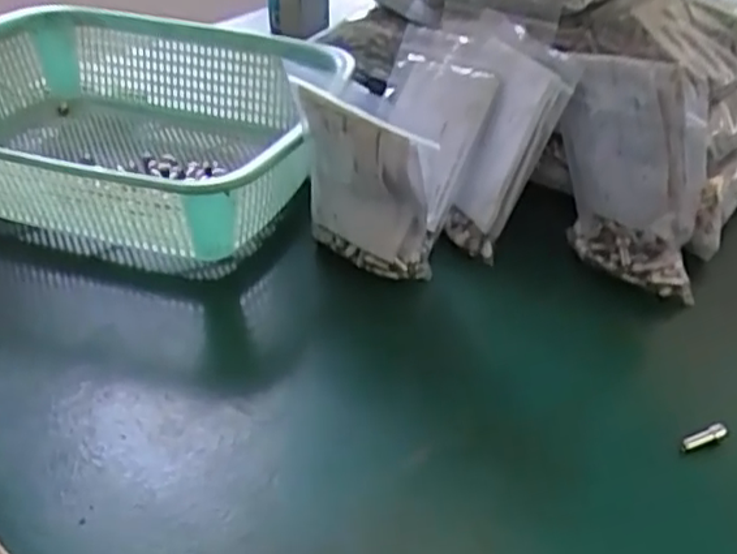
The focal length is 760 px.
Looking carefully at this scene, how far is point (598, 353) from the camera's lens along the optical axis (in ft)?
1.535

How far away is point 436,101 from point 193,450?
0.275 meters

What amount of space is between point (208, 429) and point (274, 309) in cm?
13.8

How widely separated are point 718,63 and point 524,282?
0.197 m

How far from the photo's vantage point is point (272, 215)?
49.4 centimetres

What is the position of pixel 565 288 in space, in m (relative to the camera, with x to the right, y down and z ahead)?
(0.124, 0.007, 0.477)

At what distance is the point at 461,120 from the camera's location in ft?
1.620

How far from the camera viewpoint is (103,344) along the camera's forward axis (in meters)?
0.431

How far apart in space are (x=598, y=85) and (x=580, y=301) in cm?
13.2

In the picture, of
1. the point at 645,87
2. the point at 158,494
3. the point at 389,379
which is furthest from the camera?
the point at 389,379

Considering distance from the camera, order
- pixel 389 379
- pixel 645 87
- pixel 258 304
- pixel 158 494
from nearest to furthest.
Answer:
1. pixel 158 494
2. pixel 645 87
3. pixel 389 379
4. pixel 258 304

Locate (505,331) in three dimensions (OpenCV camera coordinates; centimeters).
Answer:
(8.3, 3.3, 45.6)

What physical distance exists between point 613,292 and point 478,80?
160mm

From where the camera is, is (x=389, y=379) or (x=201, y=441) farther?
(x=389, y=379)

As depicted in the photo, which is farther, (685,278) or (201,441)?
(685,278)

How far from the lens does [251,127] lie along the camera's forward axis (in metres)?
0.576

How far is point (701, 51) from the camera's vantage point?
504 mm

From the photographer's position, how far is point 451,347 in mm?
451

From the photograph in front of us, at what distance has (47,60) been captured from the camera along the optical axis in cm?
58.6

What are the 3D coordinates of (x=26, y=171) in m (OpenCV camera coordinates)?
(-0.195, -0.060, 0.431)

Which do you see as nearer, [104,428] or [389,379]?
[104,428]

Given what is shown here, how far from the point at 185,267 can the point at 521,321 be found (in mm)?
212

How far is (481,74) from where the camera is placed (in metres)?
0.486
